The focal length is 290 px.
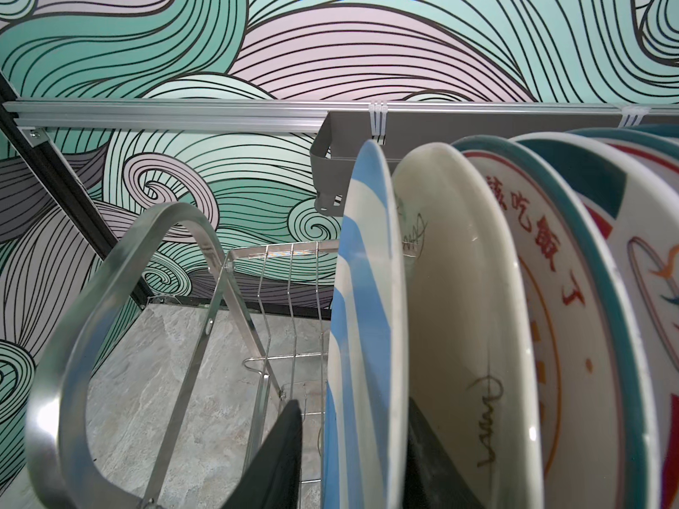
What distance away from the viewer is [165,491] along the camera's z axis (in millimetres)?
415

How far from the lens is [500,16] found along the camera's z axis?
294mm

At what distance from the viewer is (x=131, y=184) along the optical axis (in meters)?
0.517

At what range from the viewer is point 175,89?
396mm

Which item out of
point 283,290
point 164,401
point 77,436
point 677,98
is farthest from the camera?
point 283,290

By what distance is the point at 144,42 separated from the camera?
0.366 m

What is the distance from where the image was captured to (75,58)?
0.392 metres

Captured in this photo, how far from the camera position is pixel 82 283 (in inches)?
22.65

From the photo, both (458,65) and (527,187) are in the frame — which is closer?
(527,187)

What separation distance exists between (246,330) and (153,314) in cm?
45.4

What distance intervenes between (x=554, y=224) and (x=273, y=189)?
441 mm

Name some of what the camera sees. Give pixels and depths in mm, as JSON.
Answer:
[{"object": "dish rack", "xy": [62, 374], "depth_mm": 115}]

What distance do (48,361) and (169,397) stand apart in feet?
1.565

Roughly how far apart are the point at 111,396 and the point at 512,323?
0.669 meters

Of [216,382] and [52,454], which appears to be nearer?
[52,454]

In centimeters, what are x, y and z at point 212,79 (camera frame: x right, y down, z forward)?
(-16.7, -21.6, 38.1)

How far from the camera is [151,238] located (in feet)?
0.556

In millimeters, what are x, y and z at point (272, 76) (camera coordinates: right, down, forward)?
(-85, -214, 367)
